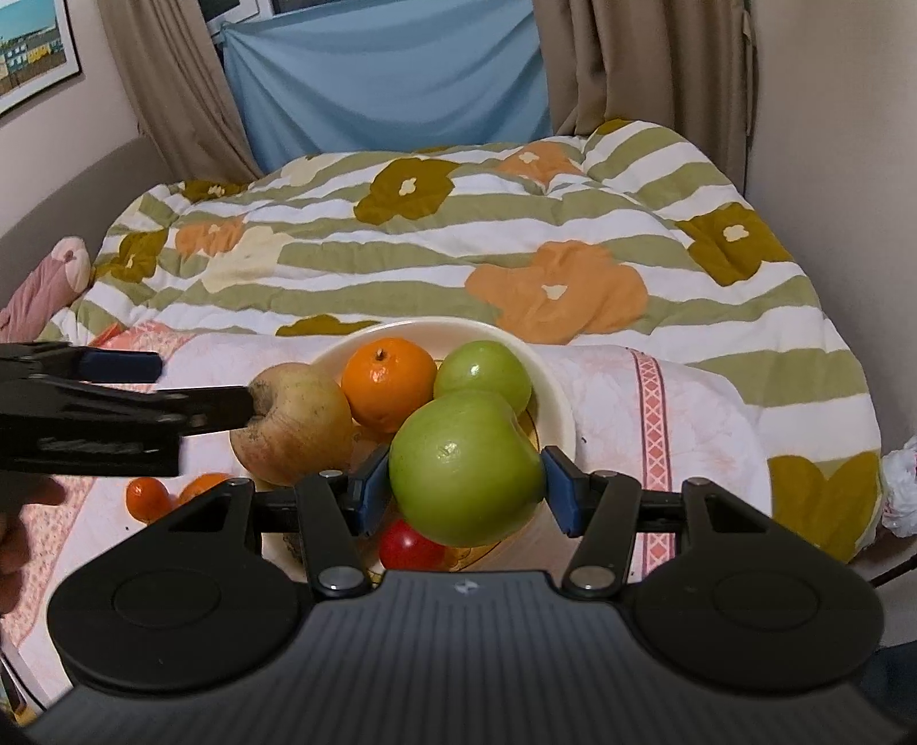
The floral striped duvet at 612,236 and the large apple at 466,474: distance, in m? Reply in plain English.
The floral striped duvet at 612,236 and the large apple at 466,474 are 0.662 m apart.

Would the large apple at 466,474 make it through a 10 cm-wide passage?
Yes.

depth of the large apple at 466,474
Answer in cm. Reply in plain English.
The z-distance from the camera to the large apple at 466,474 is 11.1 cm.

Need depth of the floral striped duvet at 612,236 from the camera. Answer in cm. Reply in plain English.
The camera is separated from the floral striped duvet at 612,236 by 67.7 cm.

